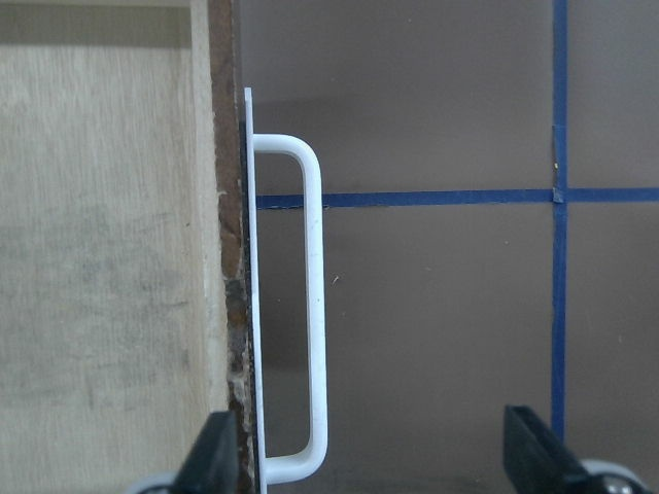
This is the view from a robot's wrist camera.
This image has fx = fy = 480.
Operator: Am I right that point <404, 143> is closer to the camera than point <320, 333>, or not? Reply YES or NO.
Robot: NO
Operator: camera to point <158, 275> distance pls
Answer in m. Leave out the unit.
Robot: 0.248
Operator: From this vantage point, how far off is point <566, 383>, in m? Leave out the unit.
Robot: 0.357
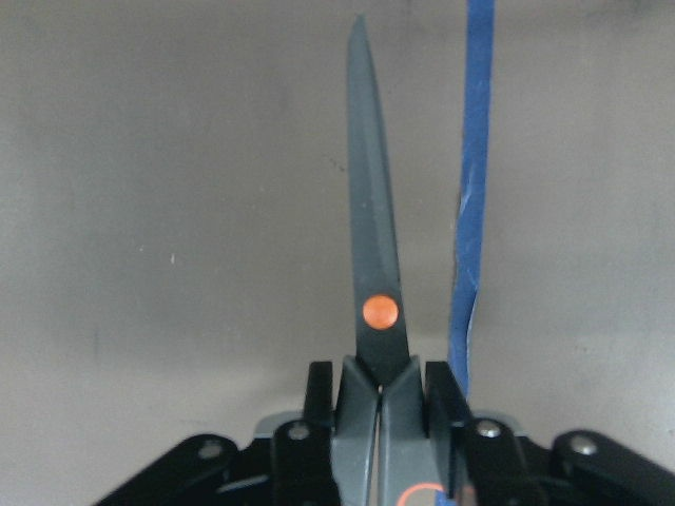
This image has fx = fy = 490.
Operator: camera to point <553, 233> distance pls
Answer in m. Leave out the unit.
Robot: 0.197
Operator: From this vantage point, how far off is point <470, 273>, in m? Leave out the unit.
Robot: 0.200
